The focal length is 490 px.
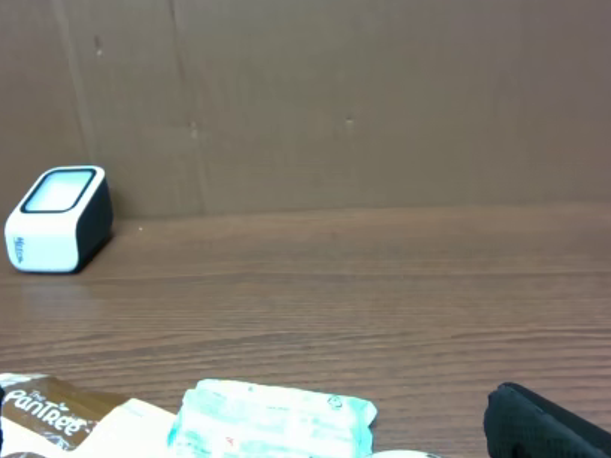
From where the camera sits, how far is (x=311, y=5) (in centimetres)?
53.2

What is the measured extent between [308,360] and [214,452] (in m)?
0.120

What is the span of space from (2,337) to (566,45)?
0.639m

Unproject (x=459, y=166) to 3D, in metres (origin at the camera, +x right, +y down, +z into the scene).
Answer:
(0.181, -0.075, 0.599)

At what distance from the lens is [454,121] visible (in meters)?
0.577

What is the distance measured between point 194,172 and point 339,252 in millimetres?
224

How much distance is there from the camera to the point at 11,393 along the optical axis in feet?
0.932

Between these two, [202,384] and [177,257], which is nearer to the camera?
[202,384]

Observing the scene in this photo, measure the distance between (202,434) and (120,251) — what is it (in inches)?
13.31

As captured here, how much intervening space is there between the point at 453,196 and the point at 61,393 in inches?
19.08

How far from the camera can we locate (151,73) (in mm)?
569

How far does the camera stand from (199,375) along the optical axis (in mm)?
365

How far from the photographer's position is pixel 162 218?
0.643 m

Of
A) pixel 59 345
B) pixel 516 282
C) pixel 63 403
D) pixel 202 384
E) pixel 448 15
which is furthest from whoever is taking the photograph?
pixel 448 15

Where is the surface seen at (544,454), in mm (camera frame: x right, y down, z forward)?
(38, 36, 81)

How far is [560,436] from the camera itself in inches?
3.05

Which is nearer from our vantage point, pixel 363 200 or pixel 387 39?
pixel 387 39

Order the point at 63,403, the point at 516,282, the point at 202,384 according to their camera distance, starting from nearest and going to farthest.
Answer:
the point at 63,403 < the point at 202,384 < the point at 516,282

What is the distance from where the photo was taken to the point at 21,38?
556 millimetres

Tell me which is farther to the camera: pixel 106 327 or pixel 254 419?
pixel 106 327

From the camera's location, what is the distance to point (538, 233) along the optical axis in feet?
1.776

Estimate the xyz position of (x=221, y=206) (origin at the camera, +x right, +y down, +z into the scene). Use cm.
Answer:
(-11.2, -3.0, 63.6)

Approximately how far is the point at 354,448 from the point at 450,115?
1.356 ft
